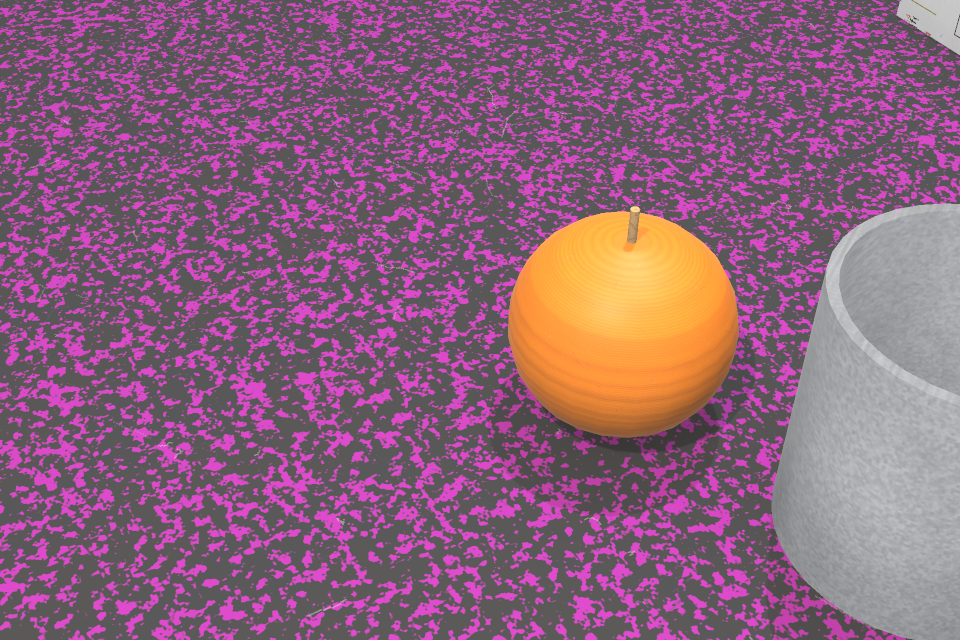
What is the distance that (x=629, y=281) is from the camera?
33.0cm

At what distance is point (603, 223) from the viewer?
1.137ft

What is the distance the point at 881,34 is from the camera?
1.772 feet

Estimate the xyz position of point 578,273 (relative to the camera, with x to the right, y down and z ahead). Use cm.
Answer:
(2.5, -1.2, 33.4)

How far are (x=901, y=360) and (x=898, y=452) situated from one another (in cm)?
7.3

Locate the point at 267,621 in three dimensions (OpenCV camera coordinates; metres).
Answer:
(-0.052, 0.073, 0.318)

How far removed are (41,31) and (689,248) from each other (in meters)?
0.32

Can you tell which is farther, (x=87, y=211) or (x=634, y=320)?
(x=87, y=211)

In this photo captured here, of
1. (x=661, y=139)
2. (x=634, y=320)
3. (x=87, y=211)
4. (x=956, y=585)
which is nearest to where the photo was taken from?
(x=956, y=585)

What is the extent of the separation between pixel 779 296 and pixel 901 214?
9.8 centimetres

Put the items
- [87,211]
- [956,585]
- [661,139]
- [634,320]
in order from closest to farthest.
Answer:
[956,585] → [634,320] → [87,211] → [661,139]

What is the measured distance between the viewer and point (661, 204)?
449mm

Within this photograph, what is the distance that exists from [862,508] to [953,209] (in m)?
0.08

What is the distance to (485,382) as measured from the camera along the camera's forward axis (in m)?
0.38

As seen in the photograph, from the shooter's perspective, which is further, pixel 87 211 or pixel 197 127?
pixel 197 127

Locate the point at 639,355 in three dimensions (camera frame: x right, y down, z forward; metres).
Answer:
(0.040, 0.009, 0.328)

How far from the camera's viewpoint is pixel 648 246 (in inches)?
13.27

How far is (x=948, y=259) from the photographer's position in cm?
32.8

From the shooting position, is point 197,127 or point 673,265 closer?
point 673,265

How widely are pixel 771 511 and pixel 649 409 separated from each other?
45mm

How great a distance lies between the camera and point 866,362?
11.01 inches

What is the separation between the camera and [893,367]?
0.28m

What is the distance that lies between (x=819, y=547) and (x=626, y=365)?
64 mm
